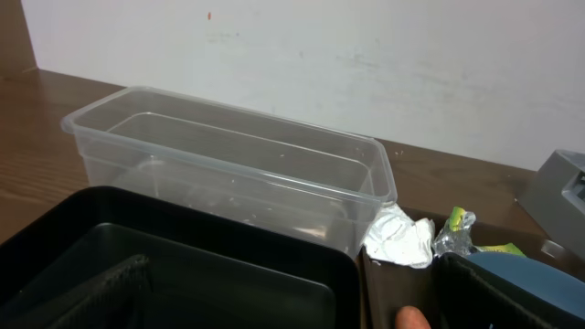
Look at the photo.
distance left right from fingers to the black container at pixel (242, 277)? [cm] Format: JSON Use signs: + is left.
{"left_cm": 4.8}
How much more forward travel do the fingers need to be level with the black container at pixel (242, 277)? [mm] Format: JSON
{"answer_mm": 131}
